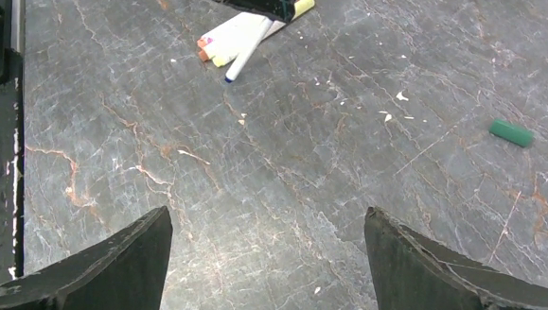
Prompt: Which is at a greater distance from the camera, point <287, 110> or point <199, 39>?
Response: For point <287, 110> versus point <199, 39>, the deeper object is point <199, 39>.

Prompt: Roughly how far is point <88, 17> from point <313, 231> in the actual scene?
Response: As the crow flies, point <88, 17> to point <313, 231> is 36.0 centimetres.

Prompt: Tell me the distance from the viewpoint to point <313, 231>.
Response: Point <313, 231> sits 31.5 centimetres from the camera.

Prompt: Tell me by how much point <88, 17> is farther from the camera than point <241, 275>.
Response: Along the viewing axis, point <88, 17> lies beyond point <241, 275> by 16.5 centimetres.

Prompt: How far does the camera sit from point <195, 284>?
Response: From the viewpoint of this photo, point <195, 284> is 30.6 centimetres away.

